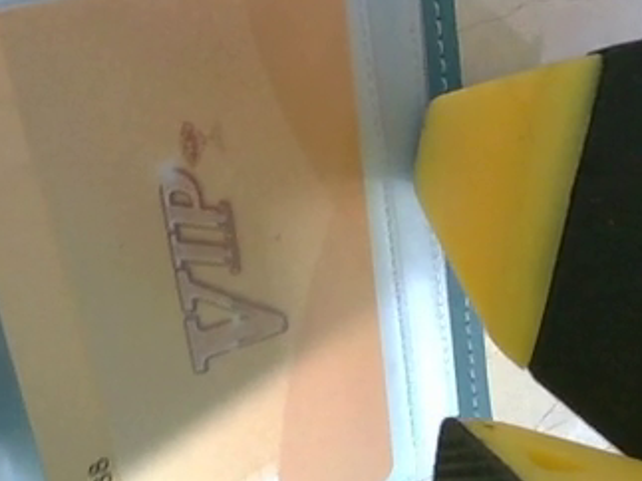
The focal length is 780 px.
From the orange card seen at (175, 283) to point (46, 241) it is 0.019 metres.
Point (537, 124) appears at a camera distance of 0.087 metres.
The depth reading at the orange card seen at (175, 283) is 0.100 metres.
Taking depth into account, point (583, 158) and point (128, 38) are 0.051 metres apart.
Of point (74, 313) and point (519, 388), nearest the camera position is point (74, 313).
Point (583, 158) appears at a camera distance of 0.084 metres.
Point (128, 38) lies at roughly 0.088 metres from the camera.
